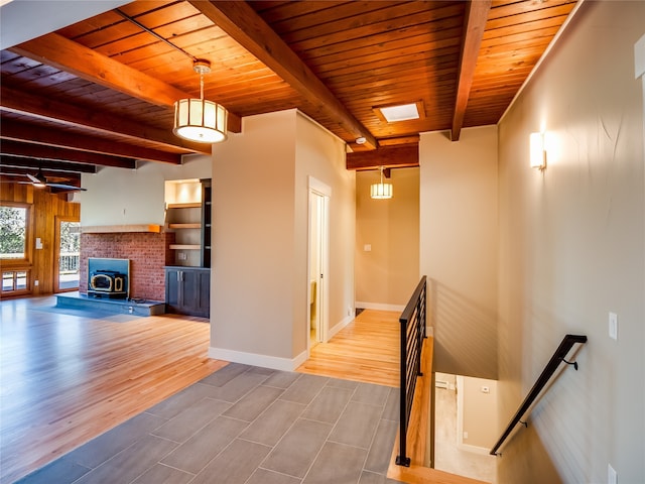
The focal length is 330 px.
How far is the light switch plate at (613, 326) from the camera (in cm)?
160.9
